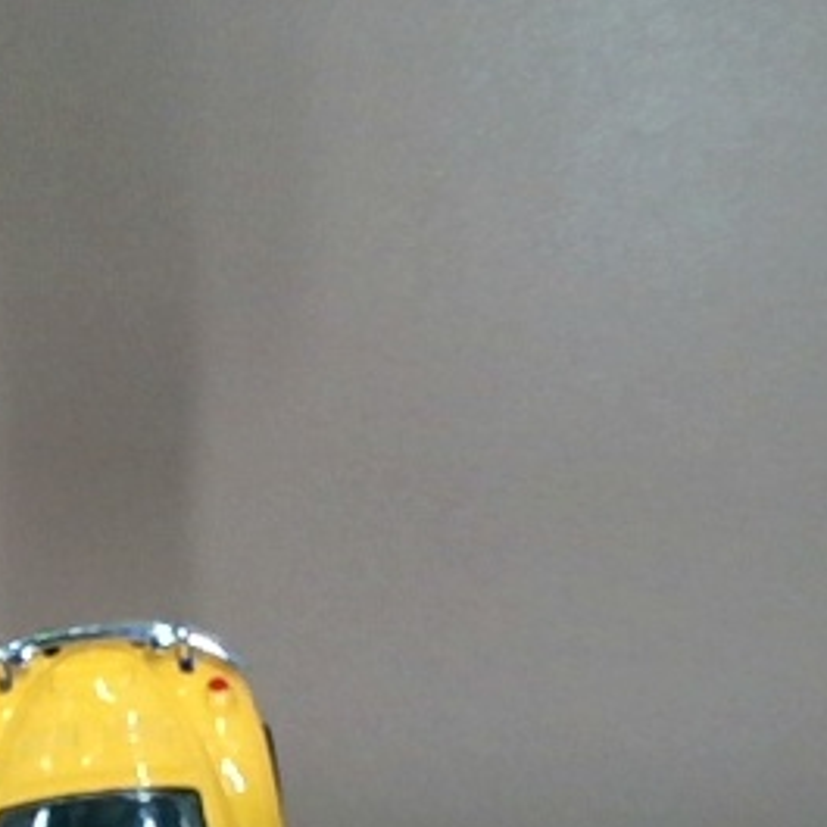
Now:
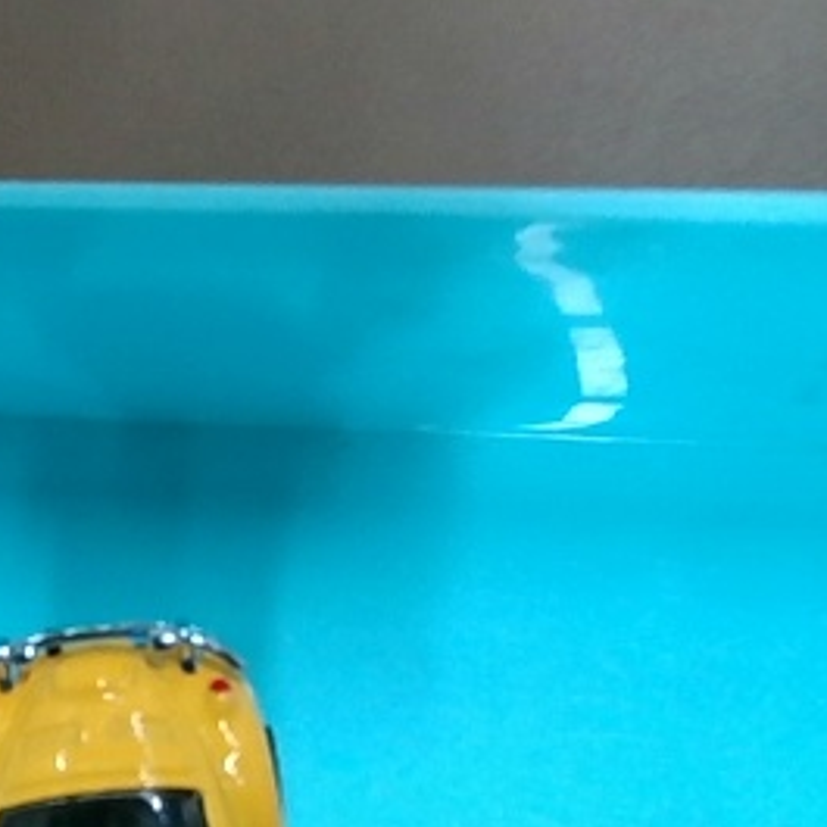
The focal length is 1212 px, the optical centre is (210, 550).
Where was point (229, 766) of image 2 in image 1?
moved
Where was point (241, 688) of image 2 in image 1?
moved
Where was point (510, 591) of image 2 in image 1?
out of view
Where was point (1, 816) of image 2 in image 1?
moved
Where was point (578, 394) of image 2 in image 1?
out of view
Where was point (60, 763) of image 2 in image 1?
moved
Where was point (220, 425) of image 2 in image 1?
out of view
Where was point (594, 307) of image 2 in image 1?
out of view
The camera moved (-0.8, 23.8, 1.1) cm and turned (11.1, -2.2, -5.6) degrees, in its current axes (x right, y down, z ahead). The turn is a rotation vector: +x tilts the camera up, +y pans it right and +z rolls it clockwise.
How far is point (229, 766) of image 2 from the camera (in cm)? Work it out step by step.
In image 1: it moved, so can't triangulate
Estimated depth ≈ 15.1 cm
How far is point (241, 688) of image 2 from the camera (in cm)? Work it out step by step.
In image 1: it moved, so can't triangulate
Estimated depth ≈ 15.9 cm
